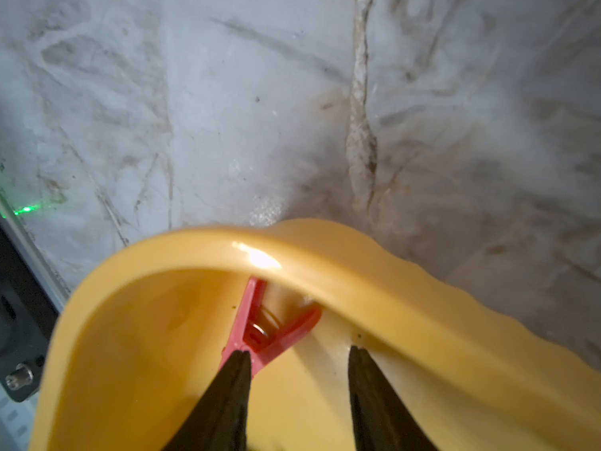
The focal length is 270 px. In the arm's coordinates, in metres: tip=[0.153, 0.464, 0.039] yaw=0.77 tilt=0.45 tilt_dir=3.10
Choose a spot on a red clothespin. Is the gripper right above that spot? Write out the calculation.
Red clothespin: at (248, 338)
Where the gripper would land: (314, 338)
Gap right in the picture ≈ -0.024 m
Gap up in the picture ≈ 0.001 m
Picture right, in the arm's axes = (cos(yaw), sin(yaw)) = (cos(0.77), sin(0.77)) = (0.718, 0.696)
Picture up, in the arm's axes = (-sin(yaw), cos(yaw)) = (-0.696, 0.718)
Move = gap right × picture right + gap up × picture up = -0.024 × (0.718, 0.696) + 0.001 × (-0.696, 0.718) = (-0.018, -0.016) m
New position = tip + move = (0.153, 0.464) + (-0.018, -0.016) = (0.135, 0.448) m
Distance to move = √((-0.018)² + (-0.016)²) = 0.024 m
Lined up (within 0.02 m)? 0.024 ≥ 0.02, so no
